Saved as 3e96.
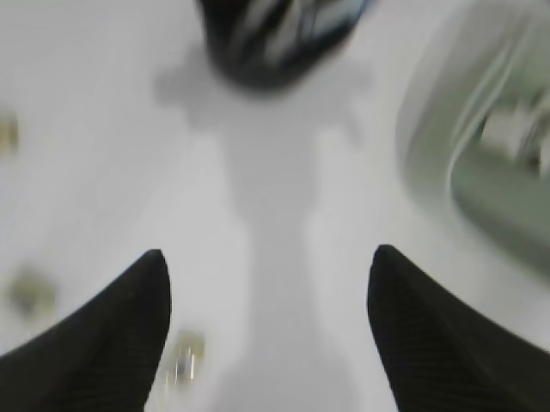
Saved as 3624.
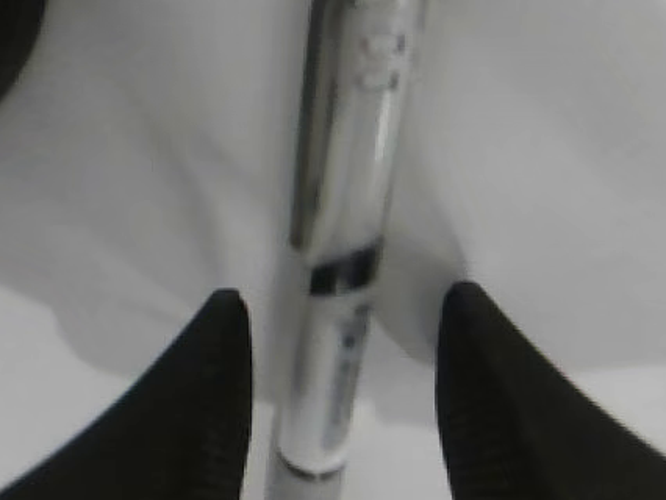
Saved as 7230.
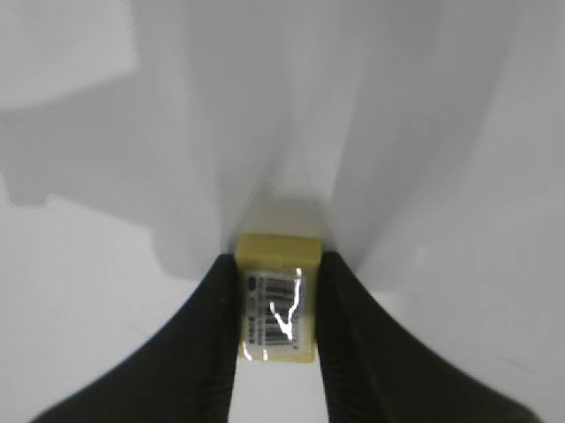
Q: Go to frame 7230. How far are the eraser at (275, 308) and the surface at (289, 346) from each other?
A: 11 millimeters
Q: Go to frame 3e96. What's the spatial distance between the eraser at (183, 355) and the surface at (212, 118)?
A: 167 millimeters
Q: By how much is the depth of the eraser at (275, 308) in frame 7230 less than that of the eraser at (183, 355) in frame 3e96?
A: 191 millimeters
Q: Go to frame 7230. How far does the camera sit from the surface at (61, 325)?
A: 126 millimeters
